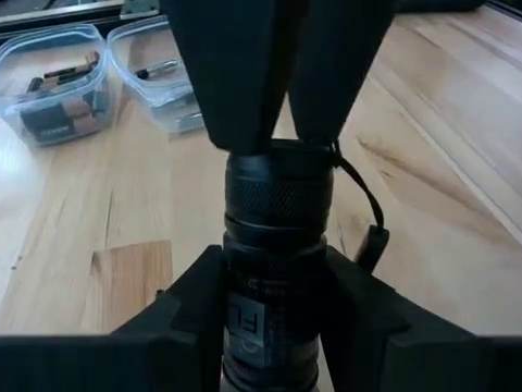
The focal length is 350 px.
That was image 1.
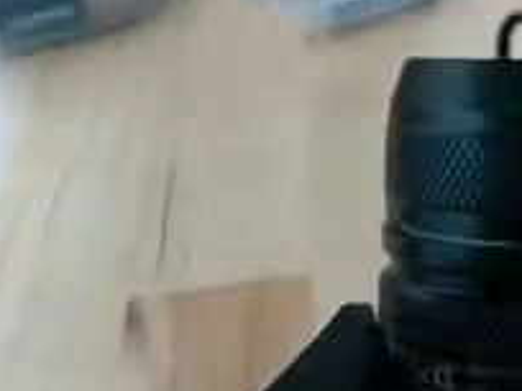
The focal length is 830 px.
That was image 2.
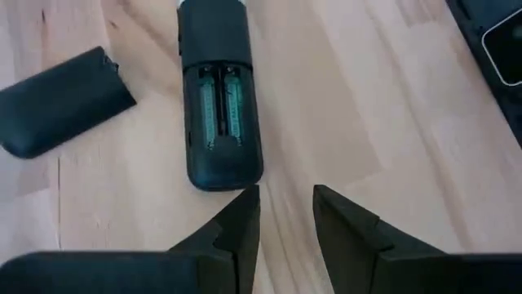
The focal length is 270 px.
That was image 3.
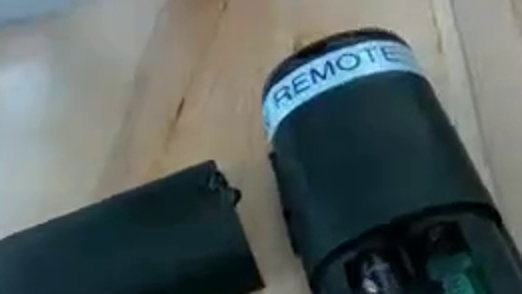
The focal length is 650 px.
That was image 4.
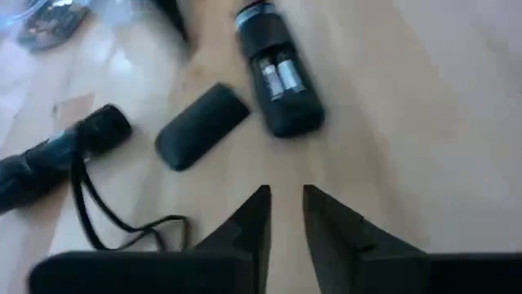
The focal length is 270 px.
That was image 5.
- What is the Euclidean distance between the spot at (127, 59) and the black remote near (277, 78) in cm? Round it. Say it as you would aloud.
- Eighteen centimetres
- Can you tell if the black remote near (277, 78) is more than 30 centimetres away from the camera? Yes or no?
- No
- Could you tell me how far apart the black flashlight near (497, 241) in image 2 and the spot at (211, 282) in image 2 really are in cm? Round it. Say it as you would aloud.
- Fourteen centimetres
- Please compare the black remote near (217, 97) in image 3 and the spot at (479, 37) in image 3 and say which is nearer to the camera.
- The black remote near (217, 97) in image 3
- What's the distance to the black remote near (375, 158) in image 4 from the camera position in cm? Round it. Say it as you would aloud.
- Thirteen centimetres
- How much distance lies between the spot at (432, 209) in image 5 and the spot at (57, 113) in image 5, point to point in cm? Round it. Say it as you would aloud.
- Thirty-one centimetres
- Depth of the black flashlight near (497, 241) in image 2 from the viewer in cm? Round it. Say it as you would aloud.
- Eight centimetres
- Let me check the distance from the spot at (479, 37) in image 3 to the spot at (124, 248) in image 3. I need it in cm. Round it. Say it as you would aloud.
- Twenty-eight centimetres
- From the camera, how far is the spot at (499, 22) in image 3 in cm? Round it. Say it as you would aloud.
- Eighteen centimetres
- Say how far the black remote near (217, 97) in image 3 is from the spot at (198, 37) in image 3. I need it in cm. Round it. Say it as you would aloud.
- Four centimetres
